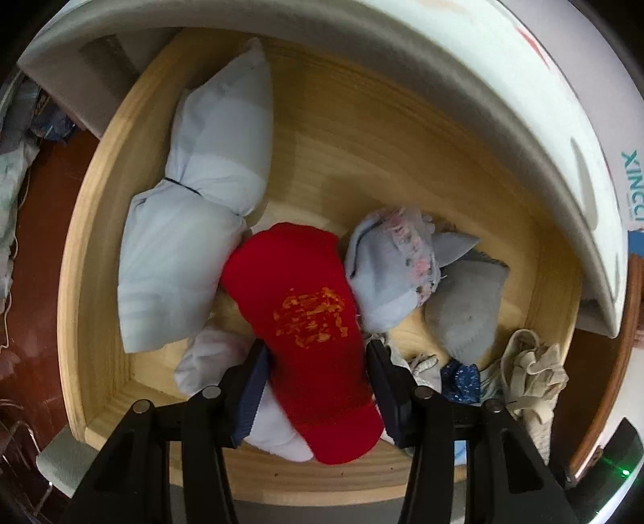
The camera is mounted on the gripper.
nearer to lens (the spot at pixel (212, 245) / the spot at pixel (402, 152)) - The spot at pixel (212, 245)
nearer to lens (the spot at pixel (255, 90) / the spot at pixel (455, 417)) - The spot at pixel (455, 417)
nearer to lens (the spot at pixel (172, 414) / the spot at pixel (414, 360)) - The spot at pixel (172, 414)
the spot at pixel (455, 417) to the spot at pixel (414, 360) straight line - 5 inches
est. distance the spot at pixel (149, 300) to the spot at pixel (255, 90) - 5 inches
